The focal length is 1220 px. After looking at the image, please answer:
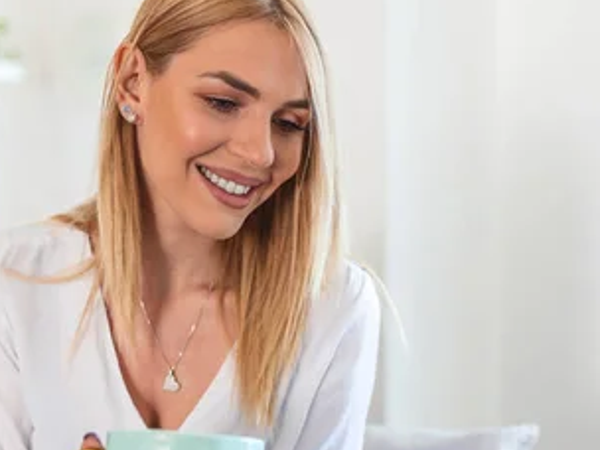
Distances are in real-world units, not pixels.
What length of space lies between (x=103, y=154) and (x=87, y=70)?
4.14 metres

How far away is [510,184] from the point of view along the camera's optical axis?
2.11 m

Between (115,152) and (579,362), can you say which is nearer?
(115,152)

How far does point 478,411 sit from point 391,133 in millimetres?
521

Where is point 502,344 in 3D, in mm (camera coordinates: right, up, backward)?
(352, -208, -2129)

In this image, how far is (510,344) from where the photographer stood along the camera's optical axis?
2115mm

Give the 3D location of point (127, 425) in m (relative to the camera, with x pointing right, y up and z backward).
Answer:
(-0.16, -0.19, -1.15)

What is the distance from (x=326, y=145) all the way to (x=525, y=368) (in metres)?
1.03

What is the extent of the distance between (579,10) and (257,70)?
1.05m

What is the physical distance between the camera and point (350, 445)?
4.04 ft

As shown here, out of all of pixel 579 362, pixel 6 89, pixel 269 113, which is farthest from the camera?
pixel 6 89

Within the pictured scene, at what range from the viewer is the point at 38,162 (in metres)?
5.41

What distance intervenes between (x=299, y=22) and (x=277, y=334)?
0.30 m

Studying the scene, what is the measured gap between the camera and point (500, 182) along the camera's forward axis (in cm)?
213

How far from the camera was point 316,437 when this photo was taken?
122 cm

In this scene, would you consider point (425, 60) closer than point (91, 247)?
No

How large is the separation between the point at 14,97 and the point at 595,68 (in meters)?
3.80

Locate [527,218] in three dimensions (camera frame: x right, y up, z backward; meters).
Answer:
(0.39, 0.01, -2.09)

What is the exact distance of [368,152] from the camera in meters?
2.23

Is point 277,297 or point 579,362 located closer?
point 277,297

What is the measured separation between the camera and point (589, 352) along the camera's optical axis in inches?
78.0

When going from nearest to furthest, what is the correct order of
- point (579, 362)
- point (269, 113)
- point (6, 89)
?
point (269, 113), point (579, 362), point (6, 89)

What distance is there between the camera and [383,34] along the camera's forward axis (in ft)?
7.27
